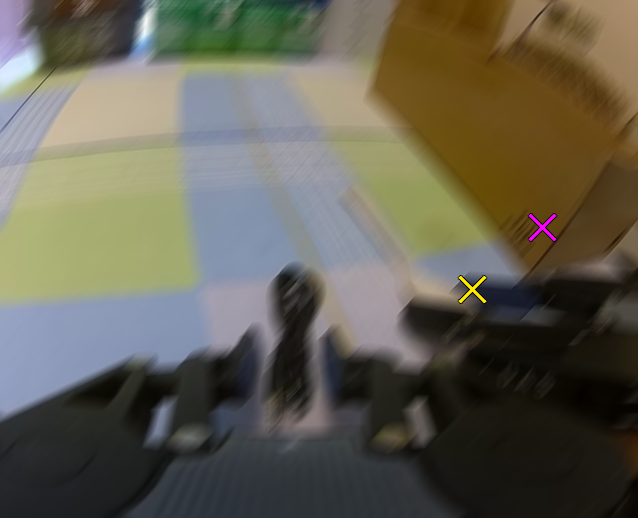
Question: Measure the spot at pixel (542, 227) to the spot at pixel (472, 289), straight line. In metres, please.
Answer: It comes to 0.101 meters.

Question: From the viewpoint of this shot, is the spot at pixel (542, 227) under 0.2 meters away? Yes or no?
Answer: no

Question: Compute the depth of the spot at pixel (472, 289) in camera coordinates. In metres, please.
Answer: Roughly 0.200 meters.

